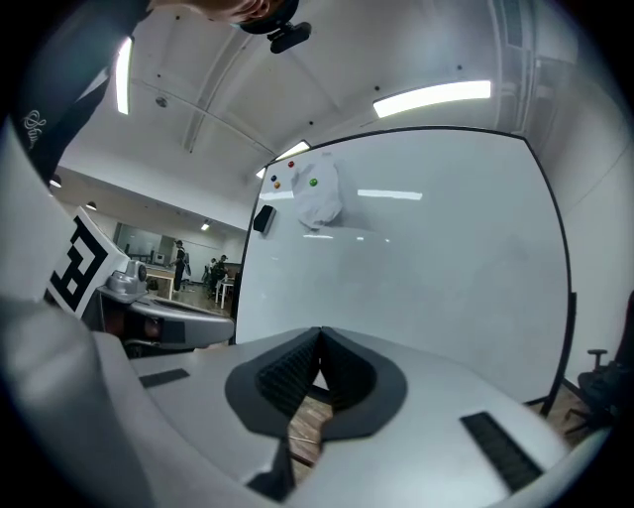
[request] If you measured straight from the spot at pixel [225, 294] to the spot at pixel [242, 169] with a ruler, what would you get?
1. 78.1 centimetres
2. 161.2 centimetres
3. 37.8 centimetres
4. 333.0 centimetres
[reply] 4.
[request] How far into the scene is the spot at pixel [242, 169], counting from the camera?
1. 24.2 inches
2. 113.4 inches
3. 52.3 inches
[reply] 2.
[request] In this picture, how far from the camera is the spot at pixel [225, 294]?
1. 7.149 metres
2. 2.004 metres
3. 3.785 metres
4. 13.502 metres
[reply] 3.
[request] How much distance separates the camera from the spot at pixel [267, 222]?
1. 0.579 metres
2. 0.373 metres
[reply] 1.
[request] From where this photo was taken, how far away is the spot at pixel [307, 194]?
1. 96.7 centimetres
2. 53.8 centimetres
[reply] 2.
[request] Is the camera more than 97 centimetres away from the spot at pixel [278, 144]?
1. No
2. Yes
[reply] 2.
